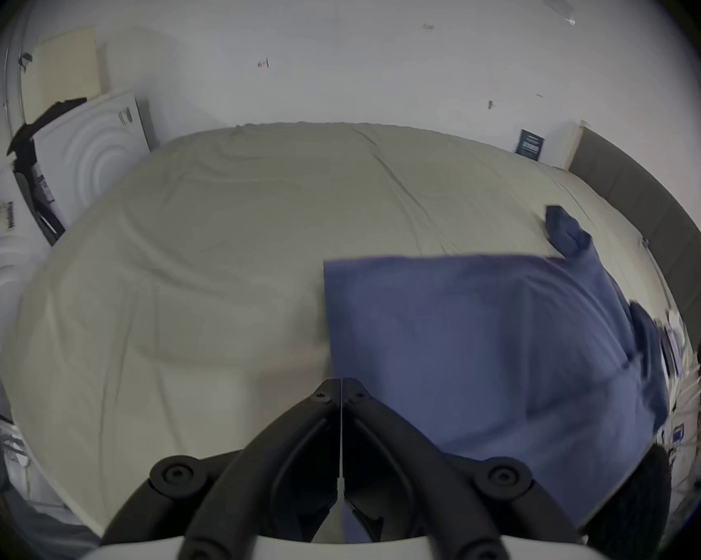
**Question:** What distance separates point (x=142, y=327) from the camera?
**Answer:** 17 centimeters

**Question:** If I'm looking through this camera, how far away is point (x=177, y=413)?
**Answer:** 13 centimeters

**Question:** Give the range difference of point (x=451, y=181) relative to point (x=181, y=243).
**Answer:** 16 centimeters

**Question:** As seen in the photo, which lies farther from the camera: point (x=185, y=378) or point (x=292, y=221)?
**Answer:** point (x=292, y=221)

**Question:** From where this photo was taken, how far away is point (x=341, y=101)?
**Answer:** 76 centimeters

